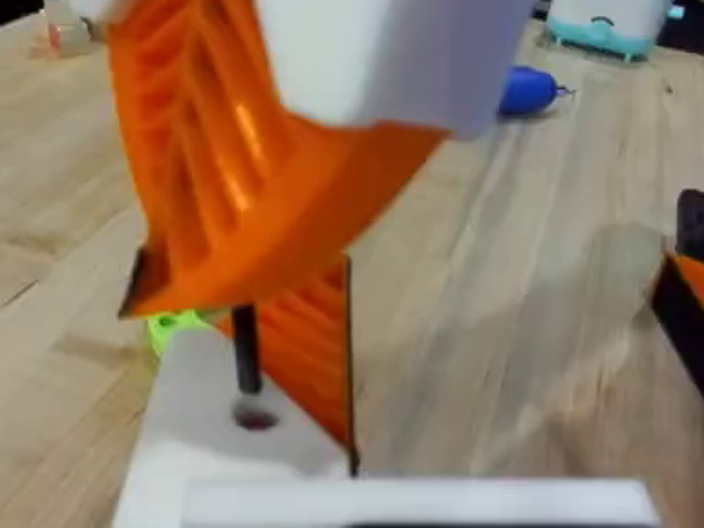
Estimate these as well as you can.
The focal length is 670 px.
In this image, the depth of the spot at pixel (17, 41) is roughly 26.7 in.
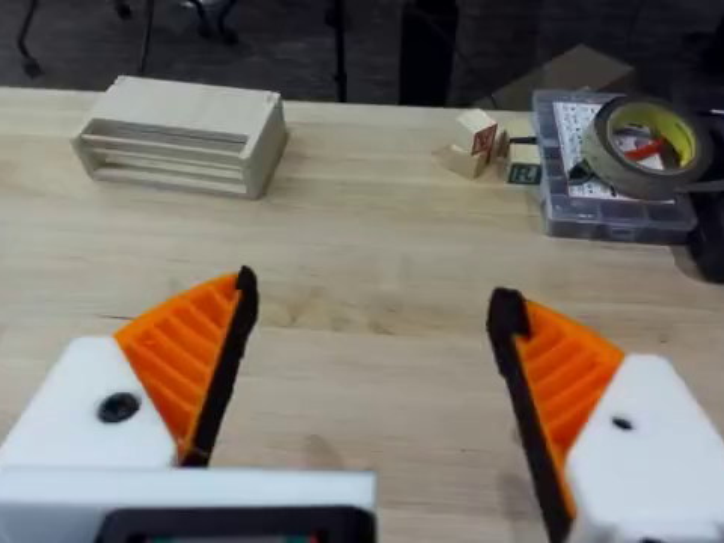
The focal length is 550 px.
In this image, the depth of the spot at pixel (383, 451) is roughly 15.8 in.
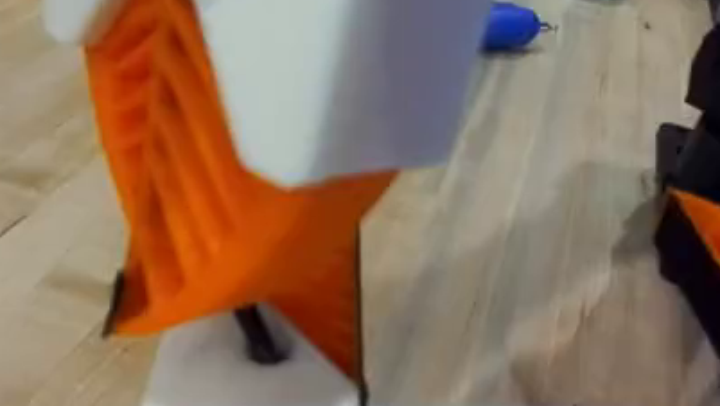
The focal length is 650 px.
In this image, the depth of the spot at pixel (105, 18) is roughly 5.5 in.
